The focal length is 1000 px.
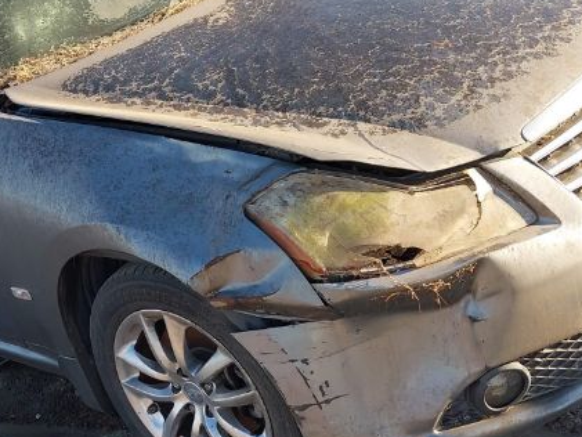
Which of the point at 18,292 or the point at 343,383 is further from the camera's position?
the point at 18,292

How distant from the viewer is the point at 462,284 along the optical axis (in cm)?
232

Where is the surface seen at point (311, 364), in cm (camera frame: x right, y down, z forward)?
(5, 34, 239)

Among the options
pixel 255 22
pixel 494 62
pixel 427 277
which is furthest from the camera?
pixel 255 22

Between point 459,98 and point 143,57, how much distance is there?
104 centimetres

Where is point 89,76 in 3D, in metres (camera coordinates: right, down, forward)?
(-0.62, -0.43, 3.03)

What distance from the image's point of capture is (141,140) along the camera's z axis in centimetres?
264

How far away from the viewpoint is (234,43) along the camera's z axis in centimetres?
307

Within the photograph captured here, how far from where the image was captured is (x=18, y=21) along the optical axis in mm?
3366

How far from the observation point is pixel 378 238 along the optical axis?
2.32 meters

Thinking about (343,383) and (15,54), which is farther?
(15,54)

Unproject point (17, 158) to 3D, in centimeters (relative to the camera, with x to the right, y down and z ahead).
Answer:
(-79, -17, 285)

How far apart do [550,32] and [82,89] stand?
1335mm

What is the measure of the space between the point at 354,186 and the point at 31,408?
1.91 metres

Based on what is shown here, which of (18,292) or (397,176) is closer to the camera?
(397,176)

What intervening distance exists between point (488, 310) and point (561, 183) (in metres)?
0.37

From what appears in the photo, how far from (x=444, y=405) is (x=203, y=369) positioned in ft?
2.12

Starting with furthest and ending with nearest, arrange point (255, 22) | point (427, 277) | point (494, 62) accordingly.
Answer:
point (255, 22) → point (494, 62) → point (427, 277)

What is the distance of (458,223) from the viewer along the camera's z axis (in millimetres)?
2353

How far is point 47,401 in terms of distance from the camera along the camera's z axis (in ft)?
12.2

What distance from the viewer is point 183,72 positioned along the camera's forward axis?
9.60ft

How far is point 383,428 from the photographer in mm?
2461

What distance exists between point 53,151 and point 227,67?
0.56 meters
